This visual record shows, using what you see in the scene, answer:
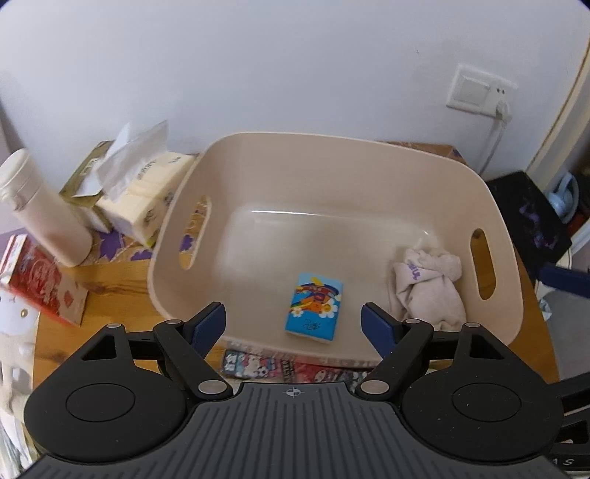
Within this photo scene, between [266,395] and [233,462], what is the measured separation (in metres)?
0.022

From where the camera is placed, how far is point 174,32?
0.788ft

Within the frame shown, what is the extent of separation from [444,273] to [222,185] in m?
0.260

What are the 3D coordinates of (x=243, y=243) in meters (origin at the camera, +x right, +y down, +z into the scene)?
(-0.064, -0.009, 0.318)

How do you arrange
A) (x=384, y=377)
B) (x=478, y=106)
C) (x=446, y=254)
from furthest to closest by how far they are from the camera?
1. (x=478, y=106)
2. (x=446, y=254)
3. (x=384, y=377)

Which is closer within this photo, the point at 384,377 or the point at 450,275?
the point at 384,377

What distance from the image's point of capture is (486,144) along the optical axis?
487 millimetres

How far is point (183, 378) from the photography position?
6.5 cm

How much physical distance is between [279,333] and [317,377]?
0.059 metres

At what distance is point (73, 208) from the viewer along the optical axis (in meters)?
0.277

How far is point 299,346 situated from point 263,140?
21.2 cm

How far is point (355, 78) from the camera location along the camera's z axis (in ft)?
1.149

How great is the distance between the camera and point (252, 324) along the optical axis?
27.0 cm

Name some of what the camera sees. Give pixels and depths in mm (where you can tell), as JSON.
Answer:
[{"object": "tissue box", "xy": [144, 199], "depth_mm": 278}, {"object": "white bottle", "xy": [41, 210]}, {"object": "red carton", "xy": [41, 284]}, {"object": "beige plastic bin", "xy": [369, 151], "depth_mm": 271}, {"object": "blue cartoon tissue pack", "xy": [314, 306], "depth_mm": 268}]

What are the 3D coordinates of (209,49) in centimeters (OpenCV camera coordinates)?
(-11.7, -26.6, 27.5)

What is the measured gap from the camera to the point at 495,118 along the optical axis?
16.49 inches

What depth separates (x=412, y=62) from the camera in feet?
1.068

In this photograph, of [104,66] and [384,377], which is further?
[104,66]
